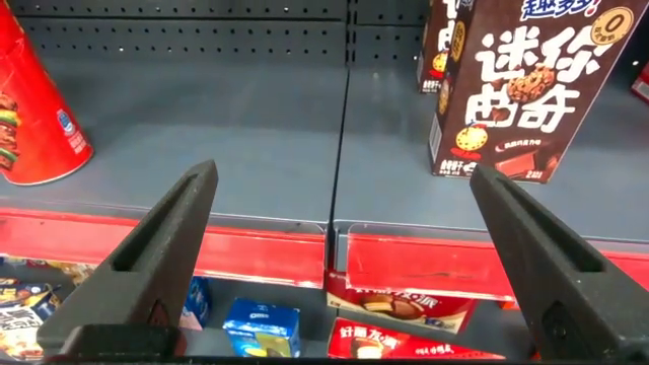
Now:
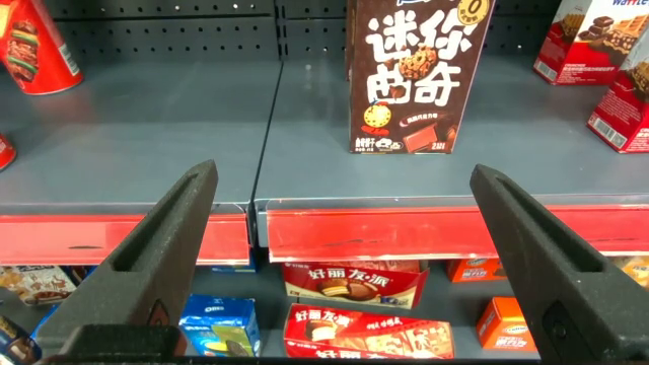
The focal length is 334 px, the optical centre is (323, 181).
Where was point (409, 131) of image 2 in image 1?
[504, 157]
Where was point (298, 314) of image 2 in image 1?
[343, 330]
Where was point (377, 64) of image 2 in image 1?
[483, 83]
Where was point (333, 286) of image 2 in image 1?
[376, 301]
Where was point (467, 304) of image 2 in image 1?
[519, 338]
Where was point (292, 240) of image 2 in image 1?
[373, 268]
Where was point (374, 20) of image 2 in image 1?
[490, 36]
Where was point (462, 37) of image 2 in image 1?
[591, 58]
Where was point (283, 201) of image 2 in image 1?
[368, 225]
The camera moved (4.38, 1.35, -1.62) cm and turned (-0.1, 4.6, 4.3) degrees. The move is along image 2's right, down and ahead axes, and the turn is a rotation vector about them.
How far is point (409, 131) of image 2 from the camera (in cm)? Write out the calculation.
Match in image 1: (504, 157)
Lens distortion: small
With the camera's turn undone = (504, 157) rotated by (0.1, -4.6, -4.3) degrees = (469, 145)
Parallax in x = 469 - 409 = 60 px
Pixels from centre = 469 - 323 = 146 px
Depth = (focal length * move right - pixels from centre * move ahead) / parallax = (334 * 4.38 - 146 * (-1.62)) / 60 = (1462.92 - (-236.52)) / 60 = 1699.44 / 60 = 28.3 cm
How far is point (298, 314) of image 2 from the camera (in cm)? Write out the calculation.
Match in image 1: (343, 330)
Lens distortion: small
With the camera's turn undone = (343, 330) rotated by (0.1, -4.6, -4.3) degrees = (327, 328)
Parallax in x = 327 - 298 = 29 px
Pixels from centre = 327 - 323 = 4 px
Depth = (focal length * move right - pixels from centre * move ahead) / parallax = (334 * 4.38 - 4 * (-1.62)) / 29 = (1462.92 - (-6.48)) / 29 = 1469.4 / 29 = 50.7 cm
